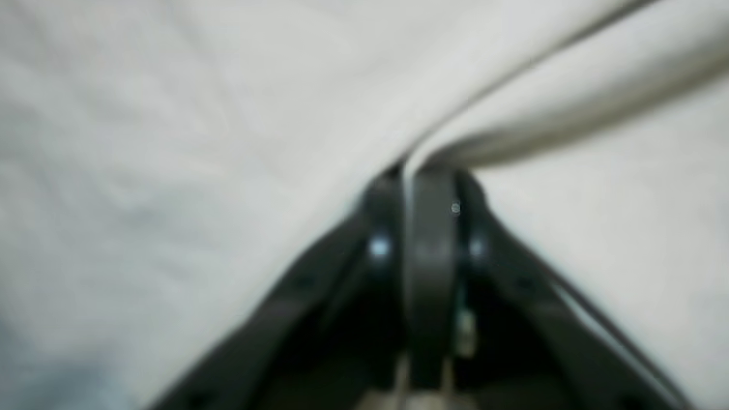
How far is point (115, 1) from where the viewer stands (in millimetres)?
124

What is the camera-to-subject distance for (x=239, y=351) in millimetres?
73

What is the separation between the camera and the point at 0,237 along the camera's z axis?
14.6cm

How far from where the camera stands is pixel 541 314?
0.252 feet

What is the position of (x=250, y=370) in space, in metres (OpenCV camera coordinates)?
(-0.014, 0.021, 0.068)

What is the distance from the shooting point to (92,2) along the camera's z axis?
12.4 centimetres

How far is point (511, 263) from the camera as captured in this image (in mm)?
89

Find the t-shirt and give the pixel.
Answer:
(125, 76)

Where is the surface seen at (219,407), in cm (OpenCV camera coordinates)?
(-1.7, 2.4, 6.3)

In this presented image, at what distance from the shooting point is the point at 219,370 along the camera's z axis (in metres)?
0.07

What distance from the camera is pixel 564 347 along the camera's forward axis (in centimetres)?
6.9
